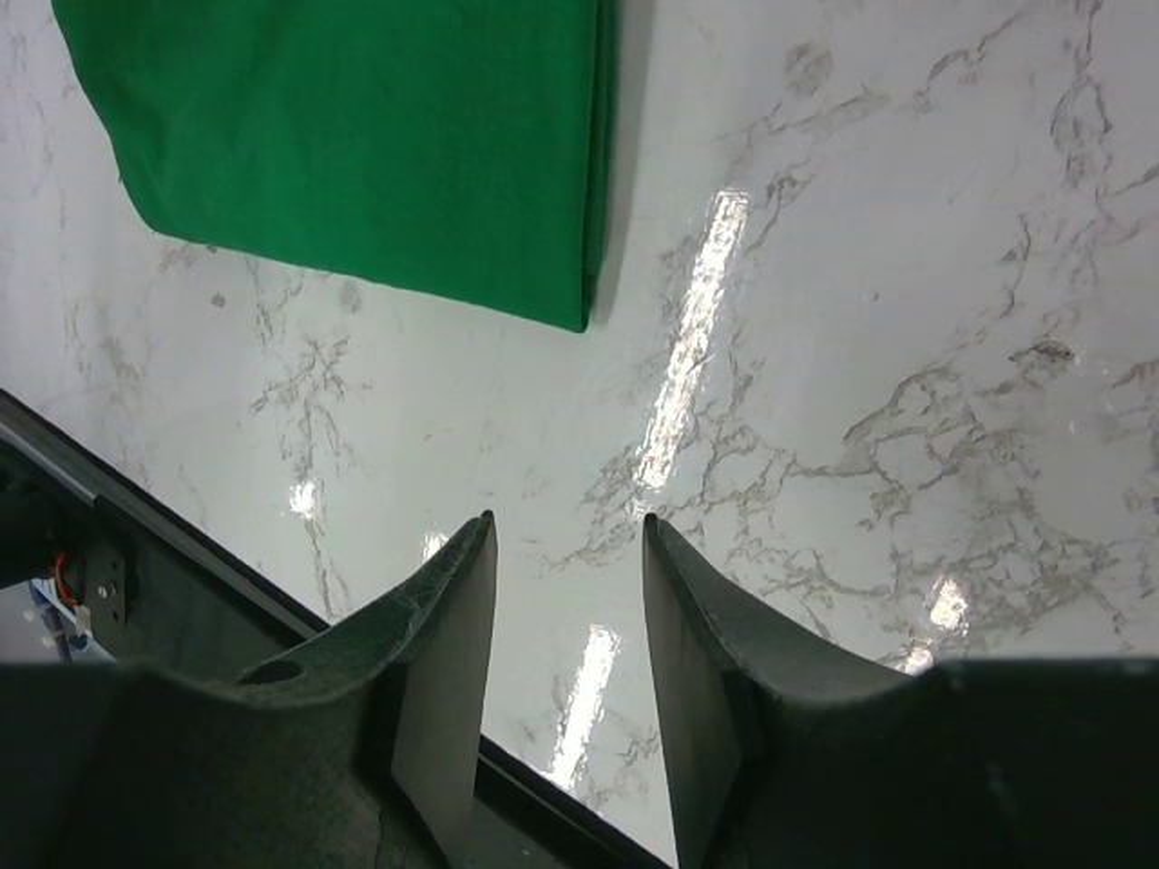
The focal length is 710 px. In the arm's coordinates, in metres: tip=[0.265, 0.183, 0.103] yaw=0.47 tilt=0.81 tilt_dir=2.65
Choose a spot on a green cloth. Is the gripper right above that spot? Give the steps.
Green cloth: at (404, 143)
Spot straight below the gripper: (717, 445)
Error right in the image ≈ -0.109 m
Error up in the image ≈ 0.097 m
Image right, in the arm's axes = (cos(yaw), sin(yaw)) = (cos(0.47), sin(0.47)) = (0.892, 0.453)
Image up, in the arm's axes = (-sin(yaw), cos(yaw)) = (-0.453, 0.892)
Move = error right * image right + error up * image up = -0.109 * (0.892, 0.453) + 0.097 * (-0.453, 0.892) = (-0.141, 0.037) m
Target = tip + move = (0.265, 0.183) + (-0.141, 0.037) = (0.124, 0.220) m
Length of the move = sqrt((-0.141)^2 + 0.037^2) = 0.146 m
Lined up (within 0.02 m)? 0.146 >= 0.02, so no
